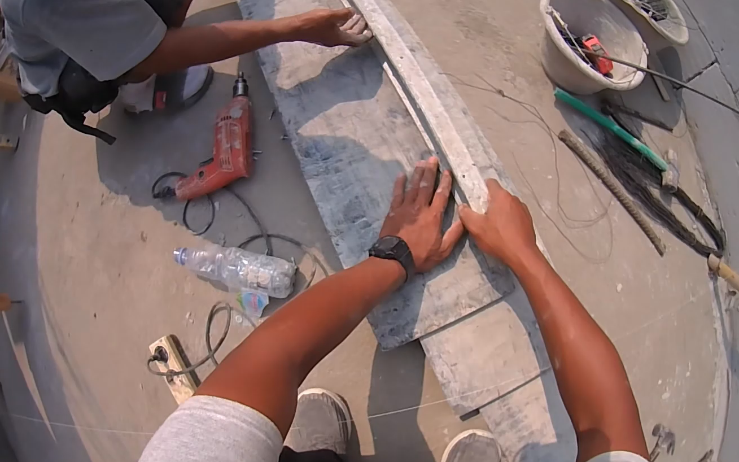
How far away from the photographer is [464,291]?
53.0 centimetres

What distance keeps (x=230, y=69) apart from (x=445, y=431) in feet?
2.816

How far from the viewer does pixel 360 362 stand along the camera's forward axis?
58.5cm

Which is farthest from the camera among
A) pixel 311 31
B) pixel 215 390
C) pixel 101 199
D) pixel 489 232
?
pixel 101 199

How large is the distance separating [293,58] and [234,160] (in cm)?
22.4

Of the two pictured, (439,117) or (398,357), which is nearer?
(439,117)

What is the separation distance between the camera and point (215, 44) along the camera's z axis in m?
0.435

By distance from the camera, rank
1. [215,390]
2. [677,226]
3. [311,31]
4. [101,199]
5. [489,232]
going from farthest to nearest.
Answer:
[101,199], [677,226], [311,31], [489,232], [215,390]

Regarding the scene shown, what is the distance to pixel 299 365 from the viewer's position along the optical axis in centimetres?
30.9

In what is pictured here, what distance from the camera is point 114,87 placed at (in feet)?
1.760

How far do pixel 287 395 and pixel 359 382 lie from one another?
0.338 meters

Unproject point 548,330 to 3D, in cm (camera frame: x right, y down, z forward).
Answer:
(20.9, 11.5, 35.6)

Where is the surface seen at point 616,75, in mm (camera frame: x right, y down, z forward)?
(529, -343, 553)

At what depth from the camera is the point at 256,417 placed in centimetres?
22.2

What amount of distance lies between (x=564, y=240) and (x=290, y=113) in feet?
1.836

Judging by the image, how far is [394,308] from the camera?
1.743ft

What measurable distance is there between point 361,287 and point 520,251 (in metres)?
0.198

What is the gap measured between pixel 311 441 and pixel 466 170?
51.3cm

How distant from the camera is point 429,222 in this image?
0.499m

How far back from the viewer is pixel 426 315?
0.528 metres

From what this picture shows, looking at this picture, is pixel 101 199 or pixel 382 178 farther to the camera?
pixel 101 199

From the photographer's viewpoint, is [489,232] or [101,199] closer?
[489,232]

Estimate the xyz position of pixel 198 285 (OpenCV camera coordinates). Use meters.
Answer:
(-0.336, 0.105, 0.620)
